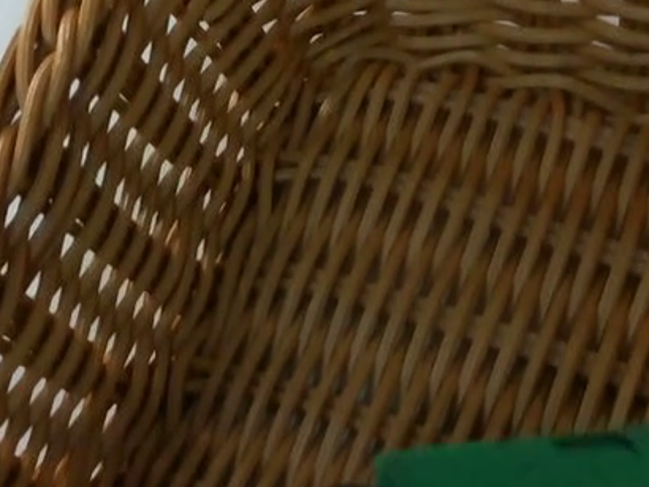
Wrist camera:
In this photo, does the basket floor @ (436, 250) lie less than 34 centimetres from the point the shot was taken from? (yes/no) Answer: Yes.
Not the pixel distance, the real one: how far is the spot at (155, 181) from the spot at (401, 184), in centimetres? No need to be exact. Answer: 5 centimetres.
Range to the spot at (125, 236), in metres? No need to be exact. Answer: 0.18 metres.
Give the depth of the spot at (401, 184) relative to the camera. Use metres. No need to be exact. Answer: 0.20 metres.
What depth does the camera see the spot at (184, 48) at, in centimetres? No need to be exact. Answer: 19 centimetres.
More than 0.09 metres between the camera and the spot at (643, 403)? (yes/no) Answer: Yes.
